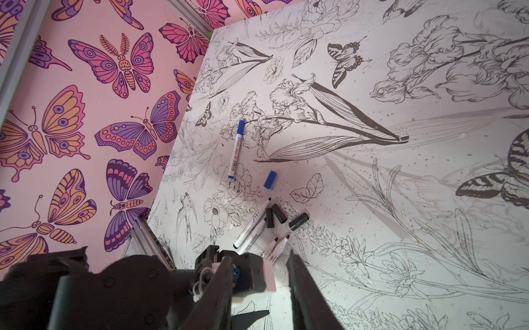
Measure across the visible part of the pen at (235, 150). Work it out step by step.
Physical size ≈ 13.7 cm
Edges: (230, 178), (242, 120)
Apparent size = √((242 − 230)² + (178 − 120)²) = 59 px
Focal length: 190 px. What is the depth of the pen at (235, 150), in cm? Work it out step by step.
Depth = focal length × physical size / apparent size = 190 × 13.7 / 59 = 44.1 cm
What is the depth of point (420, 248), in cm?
22.6
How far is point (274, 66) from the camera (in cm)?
45.0
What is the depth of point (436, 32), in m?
0.266
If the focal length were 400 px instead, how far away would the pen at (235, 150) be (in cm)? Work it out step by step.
Depth = focal length × physical size / apparent size = 400 × 13.7 / 59 = 92.9 cm
